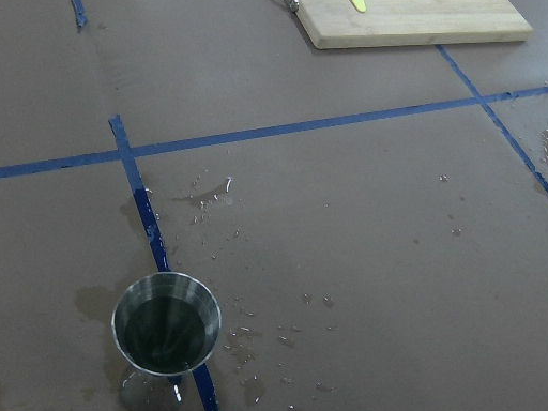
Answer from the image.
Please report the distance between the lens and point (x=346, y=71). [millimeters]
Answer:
537 millimeters
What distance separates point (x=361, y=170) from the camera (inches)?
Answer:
18.2 inches
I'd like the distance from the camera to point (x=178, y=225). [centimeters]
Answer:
38.0 centimeters
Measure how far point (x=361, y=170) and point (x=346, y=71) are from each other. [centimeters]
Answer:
13.4 centimeters
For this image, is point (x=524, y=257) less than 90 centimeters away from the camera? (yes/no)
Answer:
yes
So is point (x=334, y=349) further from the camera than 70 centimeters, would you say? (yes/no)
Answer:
no
